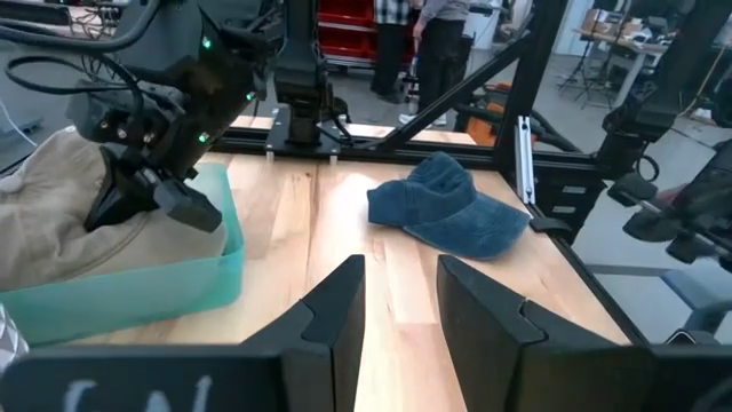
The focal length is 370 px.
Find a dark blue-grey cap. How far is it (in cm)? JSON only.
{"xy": [432, 205], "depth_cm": 48.3}
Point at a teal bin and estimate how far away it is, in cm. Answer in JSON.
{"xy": [80, 308], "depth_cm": 29.3}
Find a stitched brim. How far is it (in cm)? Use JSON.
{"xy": [482, 230], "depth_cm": 47.0}
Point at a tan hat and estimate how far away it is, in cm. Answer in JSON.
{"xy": [52, 252], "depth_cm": 27.5}
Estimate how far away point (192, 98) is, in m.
0.304
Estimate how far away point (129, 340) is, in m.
0.311
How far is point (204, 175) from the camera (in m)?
0.466
